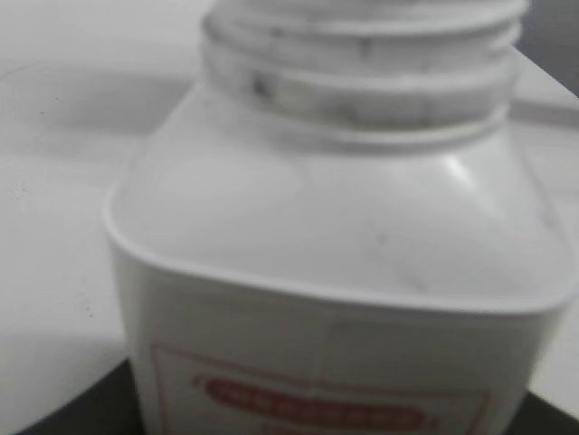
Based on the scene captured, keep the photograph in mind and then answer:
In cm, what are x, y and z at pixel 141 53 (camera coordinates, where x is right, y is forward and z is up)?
(-11.0, 33.4, 11.1)

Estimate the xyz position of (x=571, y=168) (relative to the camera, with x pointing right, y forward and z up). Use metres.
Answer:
(0.174, 0.278, 0.021)

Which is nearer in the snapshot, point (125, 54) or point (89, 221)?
point (89, 221)

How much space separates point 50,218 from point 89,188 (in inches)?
0.90

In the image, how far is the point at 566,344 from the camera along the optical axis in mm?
158

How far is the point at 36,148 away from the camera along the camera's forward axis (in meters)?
0.214

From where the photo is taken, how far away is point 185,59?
1.105 ft

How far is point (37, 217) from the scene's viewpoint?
17.5 cm

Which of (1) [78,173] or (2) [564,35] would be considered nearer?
(1) [78,173]

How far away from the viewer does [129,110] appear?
258 millimetres

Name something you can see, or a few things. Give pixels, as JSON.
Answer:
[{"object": "bottle", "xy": [344, 236]}]

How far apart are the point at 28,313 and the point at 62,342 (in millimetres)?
17

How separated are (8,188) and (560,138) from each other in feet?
1.093

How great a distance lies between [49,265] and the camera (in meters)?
0.155

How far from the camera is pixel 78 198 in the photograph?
18.7 cm

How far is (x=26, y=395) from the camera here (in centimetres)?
11.8
